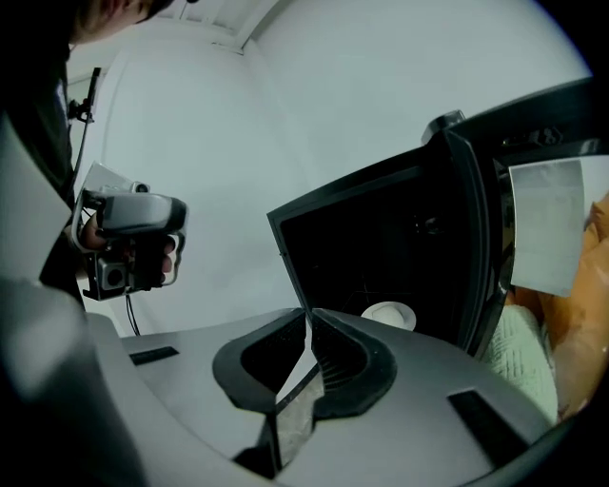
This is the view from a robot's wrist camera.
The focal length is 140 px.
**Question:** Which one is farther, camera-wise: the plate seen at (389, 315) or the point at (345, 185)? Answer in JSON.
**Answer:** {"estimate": "plate seen at (389, 315)"}

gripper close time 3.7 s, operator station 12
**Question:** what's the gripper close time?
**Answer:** The gripper close time is 3.7 s.

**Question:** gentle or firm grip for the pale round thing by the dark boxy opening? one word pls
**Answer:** Gentle

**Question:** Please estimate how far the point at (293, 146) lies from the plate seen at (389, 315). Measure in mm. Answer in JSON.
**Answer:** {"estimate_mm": 955}

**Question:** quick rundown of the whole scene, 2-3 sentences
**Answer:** Wide-angle view over a grey gripper with black parts, in a room with plain white walls. A person at the left holds a grey and black handheld device, and a large black frame-like object with a dark interior sits right of centre with a pale round item near its lower edge. At the far right there's a whitish panel, something orange-brown and a pale greenish item.

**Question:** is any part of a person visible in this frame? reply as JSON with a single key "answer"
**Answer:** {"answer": "yes"}

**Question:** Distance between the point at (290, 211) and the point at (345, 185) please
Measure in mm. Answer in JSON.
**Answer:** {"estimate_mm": 134}

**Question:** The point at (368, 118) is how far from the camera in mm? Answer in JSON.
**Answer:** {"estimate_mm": 510}

